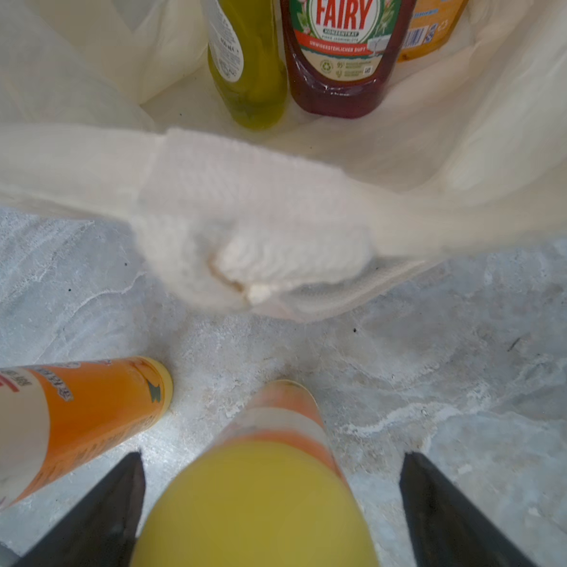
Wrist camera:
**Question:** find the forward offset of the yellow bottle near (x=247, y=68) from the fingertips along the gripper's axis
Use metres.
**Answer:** approximately 0.215 m

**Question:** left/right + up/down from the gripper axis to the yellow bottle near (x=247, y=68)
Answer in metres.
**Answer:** left 0.026 m and up 0.116 m

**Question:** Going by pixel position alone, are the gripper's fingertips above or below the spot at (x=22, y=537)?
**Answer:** above

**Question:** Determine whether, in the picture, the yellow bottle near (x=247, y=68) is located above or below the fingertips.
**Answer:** above

